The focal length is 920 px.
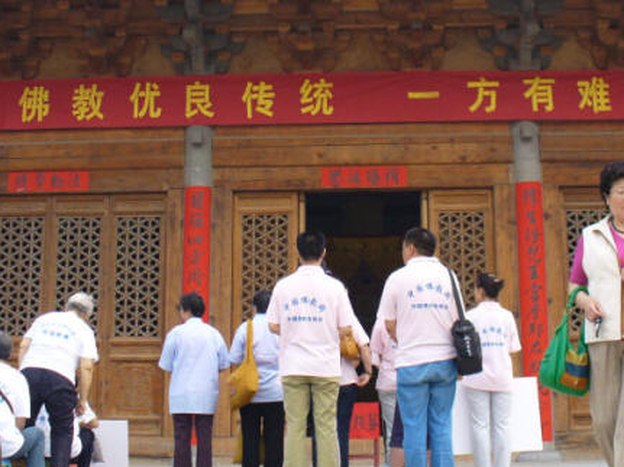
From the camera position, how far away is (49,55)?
10313 millimetres

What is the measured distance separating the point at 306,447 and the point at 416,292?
1.32 m

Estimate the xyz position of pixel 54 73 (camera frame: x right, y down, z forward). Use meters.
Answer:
(-2.85, -1.78, 10.29)

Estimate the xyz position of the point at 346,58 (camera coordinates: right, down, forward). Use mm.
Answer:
(381, -1918, 10028)

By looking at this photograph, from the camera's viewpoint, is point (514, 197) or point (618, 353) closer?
point (618, 353)

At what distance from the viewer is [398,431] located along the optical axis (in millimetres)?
6618

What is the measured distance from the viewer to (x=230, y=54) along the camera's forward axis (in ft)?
33.0

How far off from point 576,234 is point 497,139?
1.33 meters

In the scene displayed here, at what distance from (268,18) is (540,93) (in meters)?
3.04

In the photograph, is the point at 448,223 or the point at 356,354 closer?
the point at 356,354

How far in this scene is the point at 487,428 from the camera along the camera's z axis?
7.07 m

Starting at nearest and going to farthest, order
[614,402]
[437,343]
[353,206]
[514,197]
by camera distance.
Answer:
[614,402] → [437,343] → [514,197] → [353,206]

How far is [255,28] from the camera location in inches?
392

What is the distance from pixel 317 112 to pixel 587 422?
169 inches

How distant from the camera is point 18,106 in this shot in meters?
10.1

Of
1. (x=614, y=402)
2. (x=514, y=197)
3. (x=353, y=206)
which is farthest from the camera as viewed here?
(x=353, y=206)

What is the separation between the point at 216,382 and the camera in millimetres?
7573

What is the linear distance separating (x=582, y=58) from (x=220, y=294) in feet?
15.4

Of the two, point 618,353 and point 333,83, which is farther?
point 333,83

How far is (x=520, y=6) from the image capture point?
953cm

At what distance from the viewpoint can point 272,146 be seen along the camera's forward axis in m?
9.85

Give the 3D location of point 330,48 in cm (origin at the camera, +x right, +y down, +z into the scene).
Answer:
(20, -201, 995)

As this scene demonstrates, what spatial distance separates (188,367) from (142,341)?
236cm
